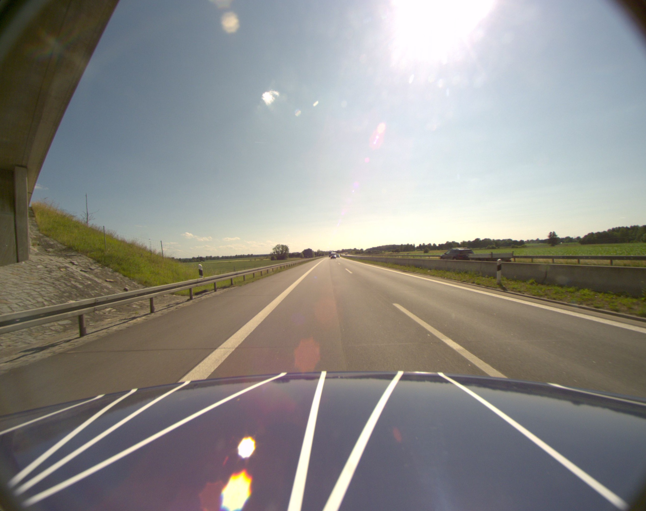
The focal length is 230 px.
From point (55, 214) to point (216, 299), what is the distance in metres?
15.8

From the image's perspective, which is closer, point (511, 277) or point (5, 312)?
point (5, 312)

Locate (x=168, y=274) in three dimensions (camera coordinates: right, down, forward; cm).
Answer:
(-1029, 111, 1501)

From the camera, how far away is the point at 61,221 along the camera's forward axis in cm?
1460

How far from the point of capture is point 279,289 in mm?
11544

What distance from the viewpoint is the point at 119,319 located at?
855 centimetres

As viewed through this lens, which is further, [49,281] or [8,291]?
[49,281]

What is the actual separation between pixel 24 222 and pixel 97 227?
26.1 ft

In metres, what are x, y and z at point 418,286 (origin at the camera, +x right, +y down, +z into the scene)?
(4.60, 1.37, 11.10)

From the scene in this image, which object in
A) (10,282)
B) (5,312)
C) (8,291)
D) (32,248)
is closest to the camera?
(5,312)

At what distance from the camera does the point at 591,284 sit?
270 inches

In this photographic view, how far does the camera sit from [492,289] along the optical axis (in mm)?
9226

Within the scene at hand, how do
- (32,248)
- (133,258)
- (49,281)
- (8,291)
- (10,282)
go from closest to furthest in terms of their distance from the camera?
(8,291)
(10,282)
(49,281)
(32,248)
(133,258)

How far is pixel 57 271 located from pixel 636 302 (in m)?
20.7

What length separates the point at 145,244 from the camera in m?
18.7

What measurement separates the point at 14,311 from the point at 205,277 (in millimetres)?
12386

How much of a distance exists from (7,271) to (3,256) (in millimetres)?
659

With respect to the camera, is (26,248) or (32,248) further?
(32,248)

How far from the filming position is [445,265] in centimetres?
1541

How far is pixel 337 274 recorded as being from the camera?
61.9 ft

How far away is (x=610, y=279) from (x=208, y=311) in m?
11.8

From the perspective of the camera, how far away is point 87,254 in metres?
12.9

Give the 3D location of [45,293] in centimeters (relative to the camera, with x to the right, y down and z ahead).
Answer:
(-1064, 134, 865)
